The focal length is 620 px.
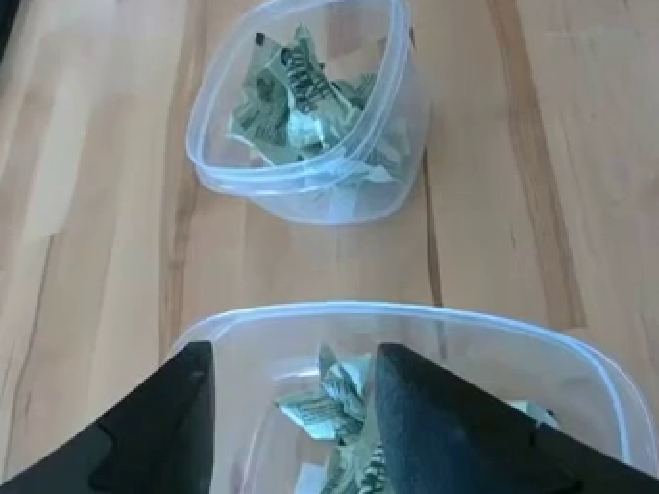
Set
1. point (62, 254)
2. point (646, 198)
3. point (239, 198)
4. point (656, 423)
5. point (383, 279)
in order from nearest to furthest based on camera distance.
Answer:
point (656, 423) → point (646, 198) → point (383, 279) → point (239, 198) → point (62, 254)

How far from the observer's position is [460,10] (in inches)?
11.18

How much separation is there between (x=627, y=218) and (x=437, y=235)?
2.41 inches

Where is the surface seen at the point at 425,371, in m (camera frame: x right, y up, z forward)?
(0.014, -0.018, 0.094)

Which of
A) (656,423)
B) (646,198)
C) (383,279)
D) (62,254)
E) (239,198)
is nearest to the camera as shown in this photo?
(656,423)

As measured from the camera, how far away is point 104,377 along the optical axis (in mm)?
288

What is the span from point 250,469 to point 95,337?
0.401 feet

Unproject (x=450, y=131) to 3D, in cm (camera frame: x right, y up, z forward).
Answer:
(4.7, 4.6, 25.9)

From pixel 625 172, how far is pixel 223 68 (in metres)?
0.153

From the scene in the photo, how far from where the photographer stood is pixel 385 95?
212mm

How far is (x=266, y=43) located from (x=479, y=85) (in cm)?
8.8

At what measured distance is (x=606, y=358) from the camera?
0.196 meters

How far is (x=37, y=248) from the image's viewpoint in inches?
14.16

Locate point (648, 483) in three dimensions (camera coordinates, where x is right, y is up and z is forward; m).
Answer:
(0.031, -0.023, 0.065)

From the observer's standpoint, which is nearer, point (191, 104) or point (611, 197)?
point (611, 197)

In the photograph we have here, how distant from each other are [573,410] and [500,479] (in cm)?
13.9

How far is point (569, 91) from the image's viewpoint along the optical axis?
0.242m

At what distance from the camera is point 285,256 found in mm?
269

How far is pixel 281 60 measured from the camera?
0.831ft

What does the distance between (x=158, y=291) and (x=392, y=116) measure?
0.147 m

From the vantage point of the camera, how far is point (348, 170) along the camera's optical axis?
0.681ft

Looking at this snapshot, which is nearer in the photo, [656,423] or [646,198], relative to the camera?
[656,423]
